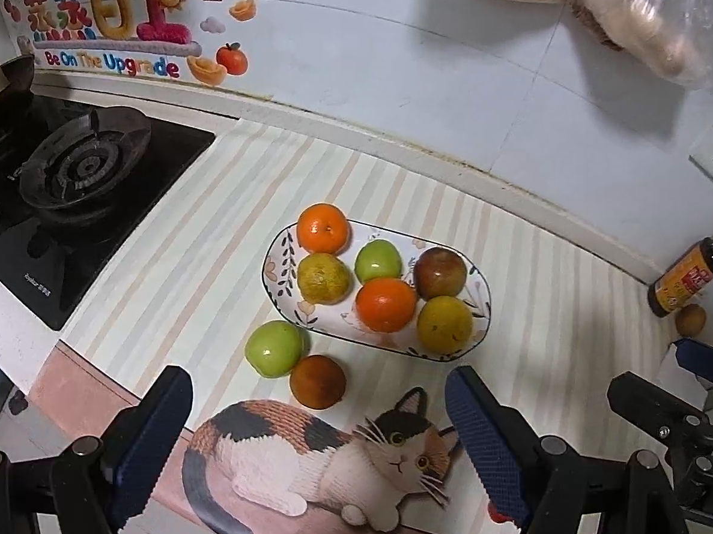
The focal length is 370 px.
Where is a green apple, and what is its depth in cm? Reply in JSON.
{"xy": [276, 346], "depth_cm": 35.1}
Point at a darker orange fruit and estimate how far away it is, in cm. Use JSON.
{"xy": [385, 303], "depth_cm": 36.8}
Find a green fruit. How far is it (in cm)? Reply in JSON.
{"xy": [379, 259], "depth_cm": 40.4}
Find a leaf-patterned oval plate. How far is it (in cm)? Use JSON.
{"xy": [339, 321], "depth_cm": 41.0}
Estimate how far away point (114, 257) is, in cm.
44.6
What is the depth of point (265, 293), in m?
0.436
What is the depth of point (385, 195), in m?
0.529
